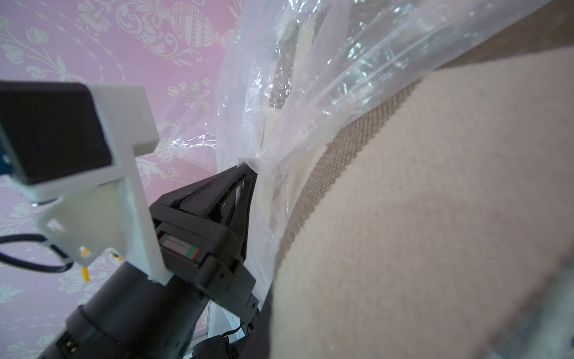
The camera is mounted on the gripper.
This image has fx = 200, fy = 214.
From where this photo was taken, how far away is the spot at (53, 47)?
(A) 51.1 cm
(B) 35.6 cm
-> (B)
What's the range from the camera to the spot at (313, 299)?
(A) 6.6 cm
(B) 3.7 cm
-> (A)
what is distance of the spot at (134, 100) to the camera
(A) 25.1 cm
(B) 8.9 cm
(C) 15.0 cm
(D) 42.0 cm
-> (B)
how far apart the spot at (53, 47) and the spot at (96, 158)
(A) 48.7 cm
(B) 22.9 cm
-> (A)
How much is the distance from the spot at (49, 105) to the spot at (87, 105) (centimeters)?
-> 1.0 cm
